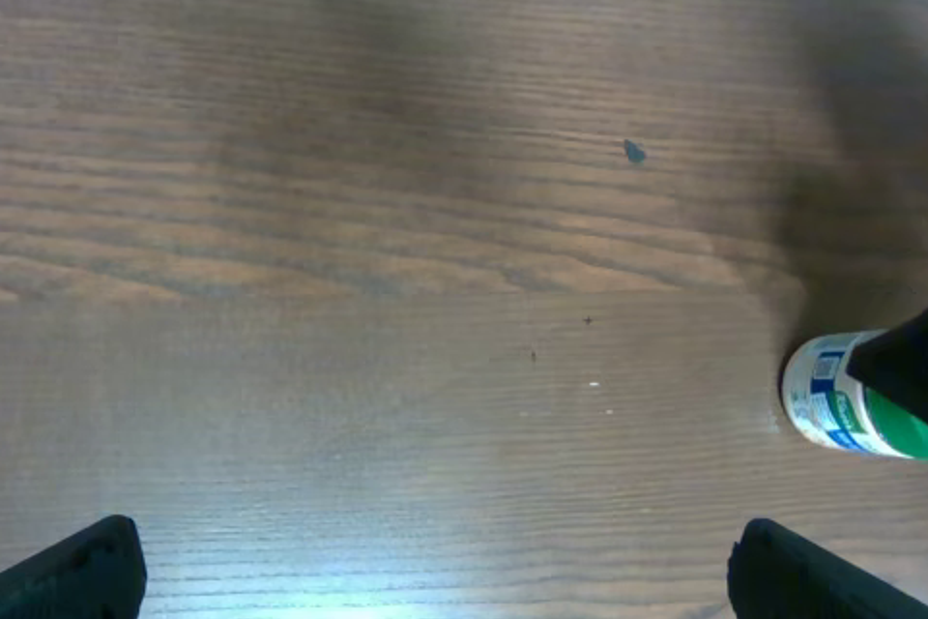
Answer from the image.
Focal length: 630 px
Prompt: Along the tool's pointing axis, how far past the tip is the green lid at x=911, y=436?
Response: Close to 160 mm.

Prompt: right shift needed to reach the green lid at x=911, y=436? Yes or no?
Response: Yes

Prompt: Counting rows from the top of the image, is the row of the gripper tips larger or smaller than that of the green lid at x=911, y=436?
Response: The row number is larger for the gripper tips.

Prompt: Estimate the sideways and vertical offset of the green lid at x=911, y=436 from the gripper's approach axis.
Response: It's 215 mm right and 91 mm down.

